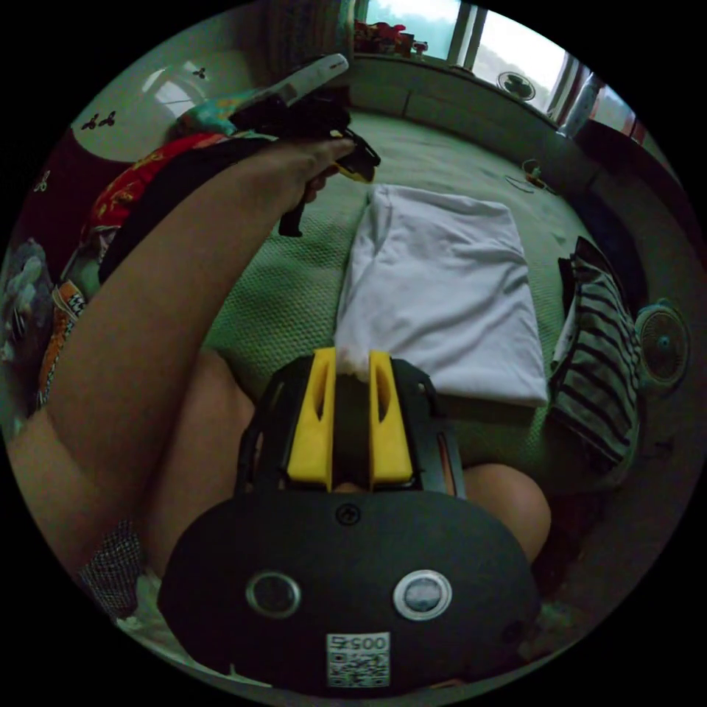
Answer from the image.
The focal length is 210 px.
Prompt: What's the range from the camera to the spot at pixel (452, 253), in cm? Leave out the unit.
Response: 30.3

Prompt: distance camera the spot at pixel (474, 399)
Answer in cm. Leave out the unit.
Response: 25.0

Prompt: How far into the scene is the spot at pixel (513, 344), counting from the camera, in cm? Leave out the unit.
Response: 24.9

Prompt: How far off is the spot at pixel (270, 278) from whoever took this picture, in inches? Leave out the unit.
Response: 11.7

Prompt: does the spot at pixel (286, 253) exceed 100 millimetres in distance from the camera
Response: yes

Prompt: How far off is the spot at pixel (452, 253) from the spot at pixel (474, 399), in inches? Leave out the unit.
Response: 9.4

